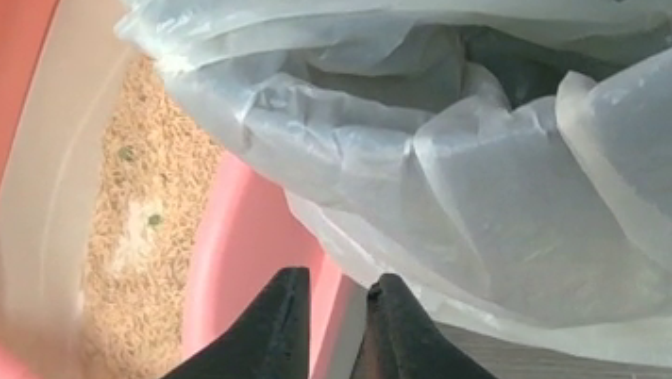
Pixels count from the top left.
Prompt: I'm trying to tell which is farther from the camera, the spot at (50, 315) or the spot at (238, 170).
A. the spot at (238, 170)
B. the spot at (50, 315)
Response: B. the spot at (50, 315)

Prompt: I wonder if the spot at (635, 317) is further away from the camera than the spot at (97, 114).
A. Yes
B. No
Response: B. No

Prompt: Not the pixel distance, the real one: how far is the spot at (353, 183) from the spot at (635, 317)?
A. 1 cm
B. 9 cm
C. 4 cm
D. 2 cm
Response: B. 9 cm

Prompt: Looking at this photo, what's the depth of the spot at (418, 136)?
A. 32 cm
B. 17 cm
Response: B. 17 cm

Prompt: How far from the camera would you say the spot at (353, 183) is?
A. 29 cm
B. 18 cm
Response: B. 18 cm

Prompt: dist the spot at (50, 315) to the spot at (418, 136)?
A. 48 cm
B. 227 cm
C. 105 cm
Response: A. 48 cm

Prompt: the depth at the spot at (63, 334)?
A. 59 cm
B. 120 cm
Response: A. 59 cm

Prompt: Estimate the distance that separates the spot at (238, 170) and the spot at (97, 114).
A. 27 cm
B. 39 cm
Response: A. 27 cm

